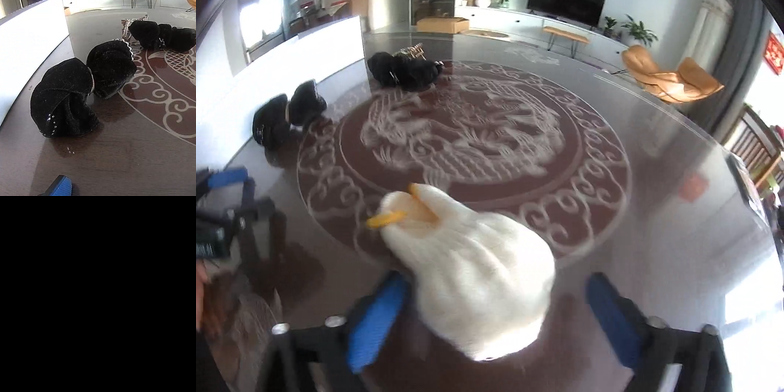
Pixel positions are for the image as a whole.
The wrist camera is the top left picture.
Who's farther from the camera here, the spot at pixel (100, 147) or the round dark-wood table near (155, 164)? The spot at pixel (100, 147).
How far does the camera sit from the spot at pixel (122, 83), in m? Roughly 0.158 m.
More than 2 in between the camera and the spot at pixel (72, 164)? Yes.
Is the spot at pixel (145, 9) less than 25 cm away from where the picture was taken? No.
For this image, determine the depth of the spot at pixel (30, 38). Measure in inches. Roughly 8.9 in.
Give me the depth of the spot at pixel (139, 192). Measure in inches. Roughly 3.8 in.
